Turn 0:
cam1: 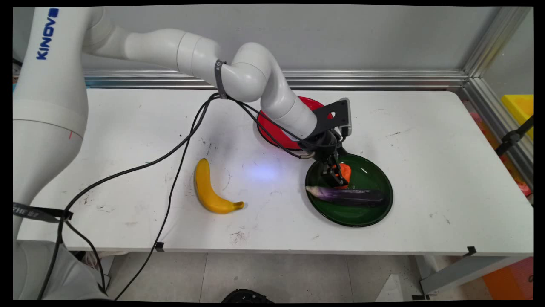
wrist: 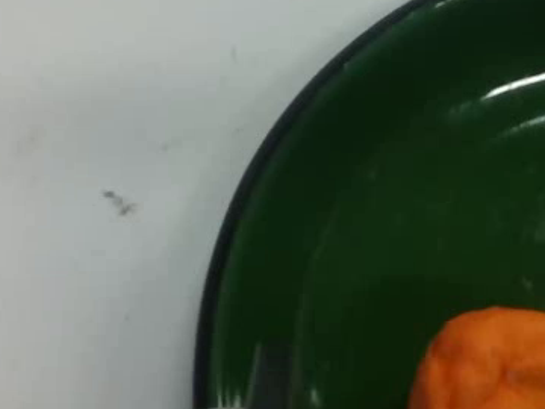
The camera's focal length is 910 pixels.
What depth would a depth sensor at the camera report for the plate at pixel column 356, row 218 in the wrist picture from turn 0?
25.0 centimeters
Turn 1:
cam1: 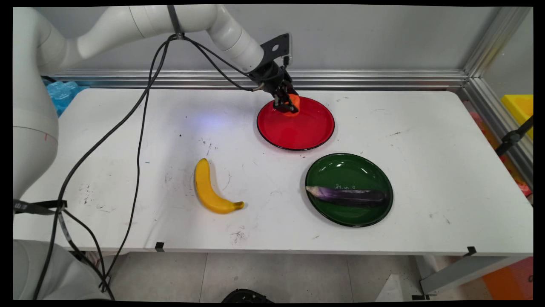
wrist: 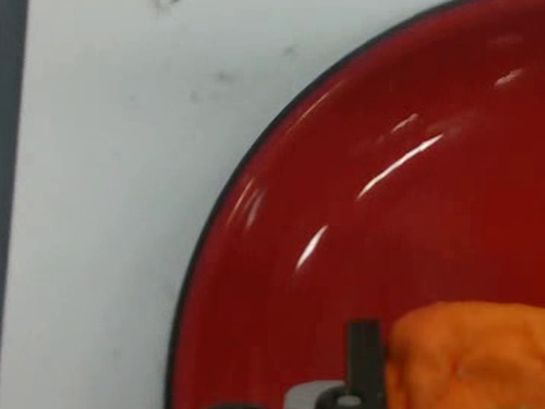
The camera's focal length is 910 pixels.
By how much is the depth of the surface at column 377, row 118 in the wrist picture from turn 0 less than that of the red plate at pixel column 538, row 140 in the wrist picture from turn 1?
4.2 centimeters
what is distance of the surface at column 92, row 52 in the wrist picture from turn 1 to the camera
36.3 centimeters
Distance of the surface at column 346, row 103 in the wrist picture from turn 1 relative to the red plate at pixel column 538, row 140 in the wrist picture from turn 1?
6.4 centimeters
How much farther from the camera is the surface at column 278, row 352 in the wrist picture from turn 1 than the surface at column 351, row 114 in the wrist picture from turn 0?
4.6 centimeters
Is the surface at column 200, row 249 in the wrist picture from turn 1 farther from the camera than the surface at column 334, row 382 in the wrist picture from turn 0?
yes
